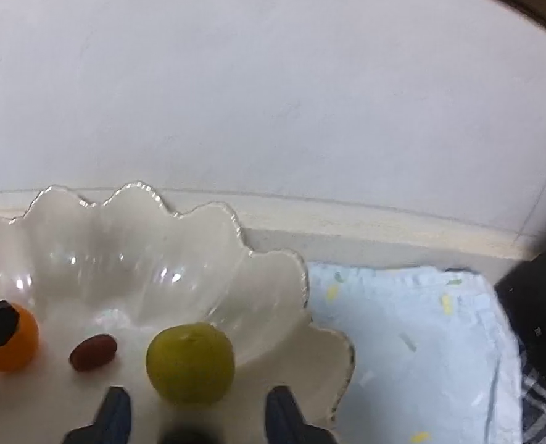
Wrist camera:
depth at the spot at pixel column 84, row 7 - 18.3 cm
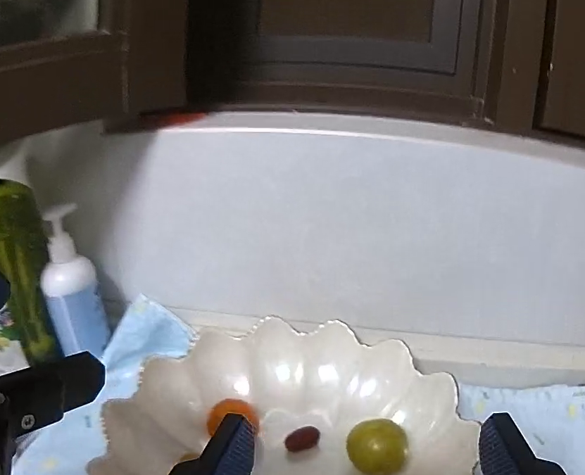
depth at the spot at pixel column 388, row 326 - 40.6 cm
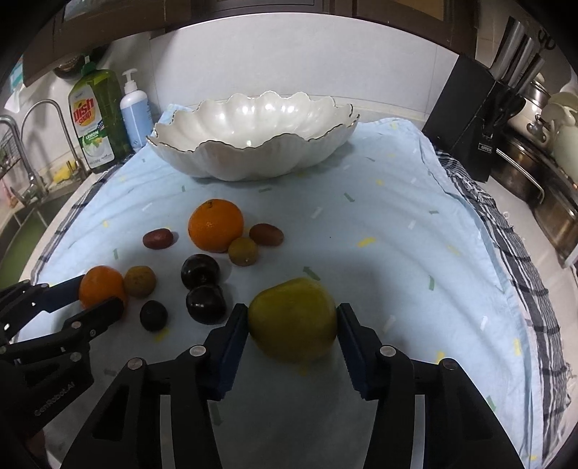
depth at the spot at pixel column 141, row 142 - 33.5 cm
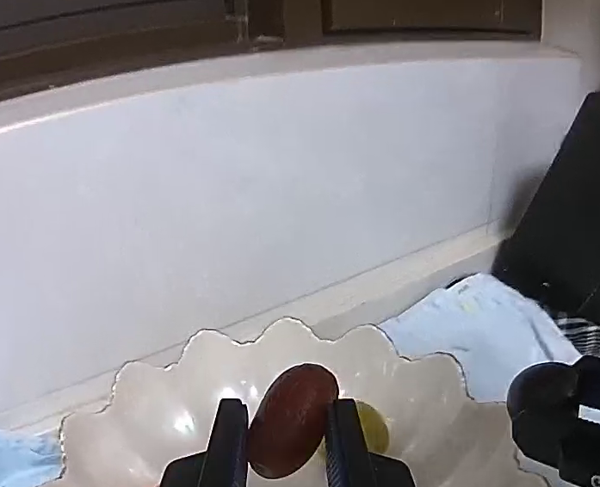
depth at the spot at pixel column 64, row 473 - 26.8 cm
